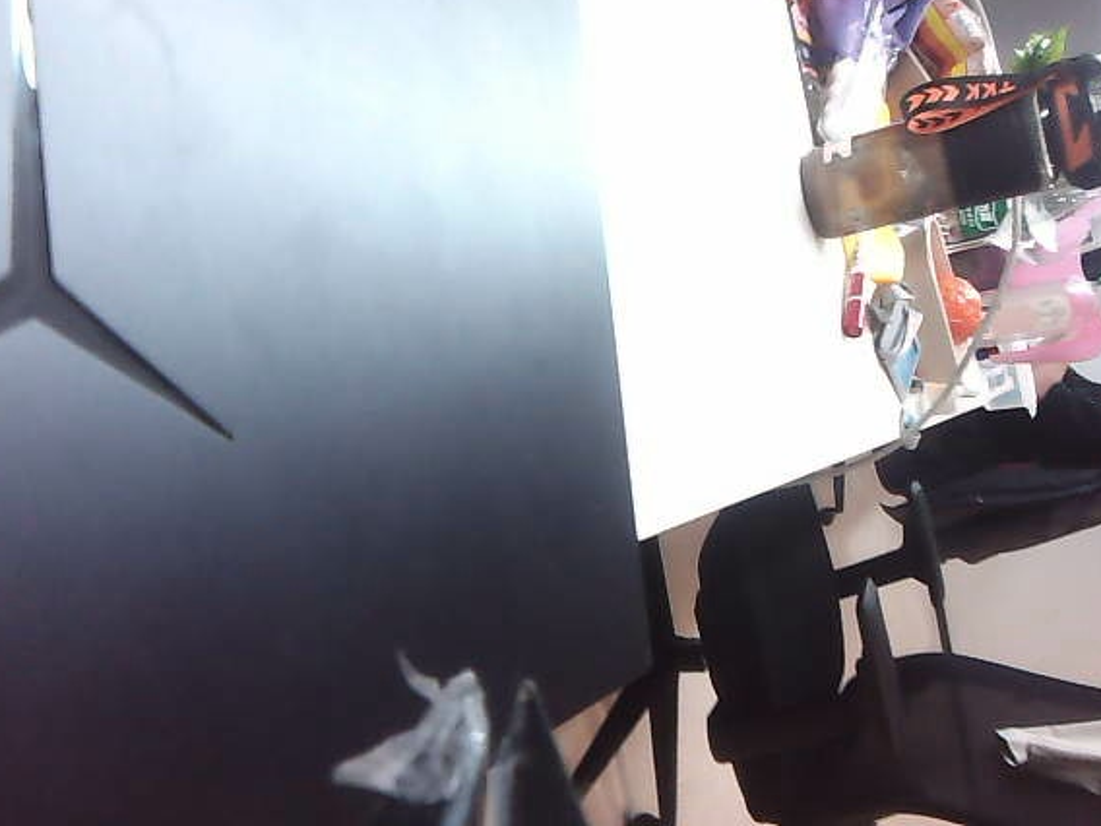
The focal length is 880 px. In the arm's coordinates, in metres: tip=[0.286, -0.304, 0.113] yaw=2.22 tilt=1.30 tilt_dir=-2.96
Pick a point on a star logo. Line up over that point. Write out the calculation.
Star logo: pixel (33, 293)
Spot straight below the gripper: (123, 743)
Gap right in the image ≈ -0.034 m
Gap up in the image ≈ 0.054 m
Image right, in the arm's axes = (cos(yaw), sin(yaw)) = (cos(2.22), sin(2.22)) = (-0.605, 0.797)
Image up, in the arm's axes = (-sin(yaw), cos(yaw)) = (-0.797, -0.605)
Move = gap right × image right + gap up × image up = -0.034 × (-0.605, 0.797) + 0.054 × (-0.797, -0.605) = (-0.022, -0.060) m
New position = tip + move = (0.286, -0.304) + (-0.022, -0.060) = (0.264, -0.364) m
Length of the move = √((-0.022)² + (-0.060)²) = 0.064 m
Lined up already (within 0.02 m)? 0.064 ≥ 0.02, so no
